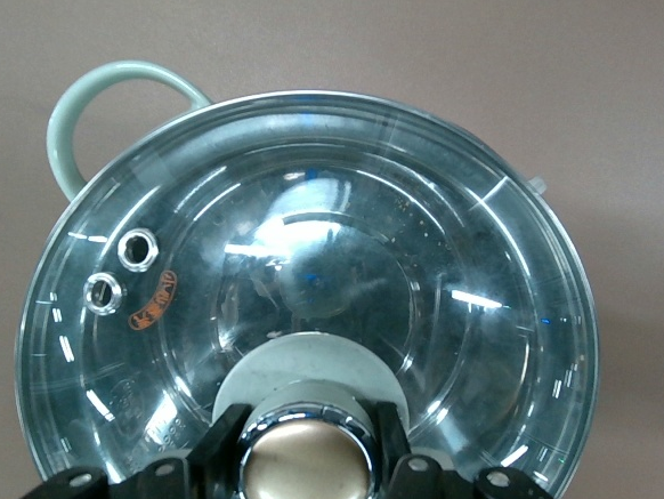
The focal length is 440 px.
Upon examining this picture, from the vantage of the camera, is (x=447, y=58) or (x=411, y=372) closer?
(x=411, y=372)

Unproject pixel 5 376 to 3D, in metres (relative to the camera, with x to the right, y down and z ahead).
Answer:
(-0.238, 0.092, 0.321)

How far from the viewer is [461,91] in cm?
30.3

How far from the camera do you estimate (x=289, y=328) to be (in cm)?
20.1

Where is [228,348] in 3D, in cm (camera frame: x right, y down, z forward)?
(-4.7, 4.5, 20.1)

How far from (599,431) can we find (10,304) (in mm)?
453

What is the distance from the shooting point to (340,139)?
0.567 feet

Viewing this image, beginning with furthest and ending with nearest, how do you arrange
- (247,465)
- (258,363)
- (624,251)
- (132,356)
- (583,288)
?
(624,251) > (132,356) > (583,288) > (258,363) > (247,465)

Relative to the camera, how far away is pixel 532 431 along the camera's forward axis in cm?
19.3

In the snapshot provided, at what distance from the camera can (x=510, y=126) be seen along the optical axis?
307 mm

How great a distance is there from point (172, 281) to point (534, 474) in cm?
18.2

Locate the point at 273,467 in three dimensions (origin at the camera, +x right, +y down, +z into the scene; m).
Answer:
(-0.017, 0.064, 0.127)

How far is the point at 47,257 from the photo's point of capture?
0.17 m

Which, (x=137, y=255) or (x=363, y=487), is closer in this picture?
(x=363, y=487)

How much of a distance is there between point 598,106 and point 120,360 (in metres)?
0.34

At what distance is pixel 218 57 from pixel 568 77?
23.9 centimetres

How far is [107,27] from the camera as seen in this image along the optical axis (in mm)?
290

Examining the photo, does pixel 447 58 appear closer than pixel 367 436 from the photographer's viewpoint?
No

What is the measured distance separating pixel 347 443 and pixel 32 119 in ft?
0.99

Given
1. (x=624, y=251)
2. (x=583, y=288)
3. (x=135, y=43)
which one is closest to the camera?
(x=583, y=288)

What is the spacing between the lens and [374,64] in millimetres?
299

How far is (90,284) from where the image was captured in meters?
0.18

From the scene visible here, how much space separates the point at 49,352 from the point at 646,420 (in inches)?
16.19
